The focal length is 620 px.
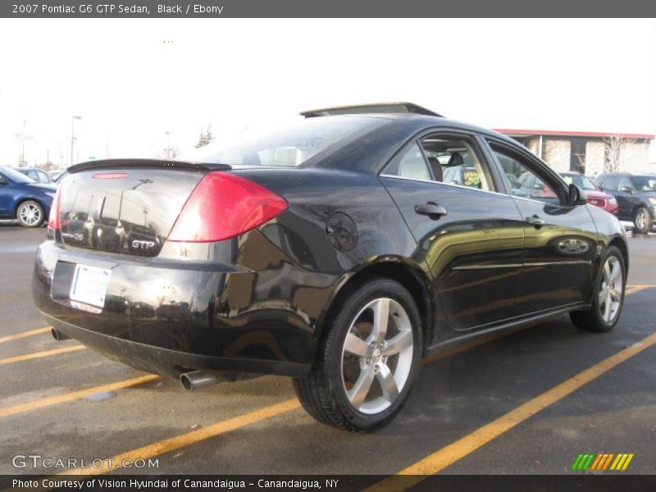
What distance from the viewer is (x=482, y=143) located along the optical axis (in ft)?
12.7

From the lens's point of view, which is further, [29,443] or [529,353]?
[529,353]

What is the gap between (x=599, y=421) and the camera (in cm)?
319

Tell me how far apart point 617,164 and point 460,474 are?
46568 mm

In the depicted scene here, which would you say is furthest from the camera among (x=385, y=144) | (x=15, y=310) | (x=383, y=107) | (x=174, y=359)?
(x=15, y=310)

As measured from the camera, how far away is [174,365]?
2.53m

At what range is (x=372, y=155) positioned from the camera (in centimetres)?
311

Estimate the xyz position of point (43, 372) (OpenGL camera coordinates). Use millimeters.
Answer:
(-1741, -776, -3783)

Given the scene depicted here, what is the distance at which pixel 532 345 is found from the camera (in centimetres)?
462

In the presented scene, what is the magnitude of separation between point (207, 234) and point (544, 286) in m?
2.55

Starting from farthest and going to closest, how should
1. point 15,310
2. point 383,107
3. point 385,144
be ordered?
point 15,310 → point 383,107 → point 385,144

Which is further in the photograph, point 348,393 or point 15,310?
point 15,310

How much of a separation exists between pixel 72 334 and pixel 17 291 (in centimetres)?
388

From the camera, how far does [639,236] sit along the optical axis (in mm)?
15891

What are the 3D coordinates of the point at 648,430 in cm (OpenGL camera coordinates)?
(160, -92, -308)

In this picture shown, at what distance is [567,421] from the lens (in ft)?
10.4

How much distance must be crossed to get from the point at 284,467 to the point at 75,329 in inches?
44.4

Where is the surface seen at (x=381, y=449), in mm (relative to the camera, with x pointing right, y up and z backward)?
(244, -925, -2803)

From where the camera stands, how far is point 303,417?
3.16 m

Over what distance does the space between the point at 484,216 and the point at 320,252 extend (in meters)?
1.33

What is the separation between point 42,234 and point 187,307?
11.4 m

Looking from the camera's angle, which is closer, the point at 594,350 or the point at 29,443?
the point at 29,443

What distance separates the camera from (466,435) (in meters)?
2.99
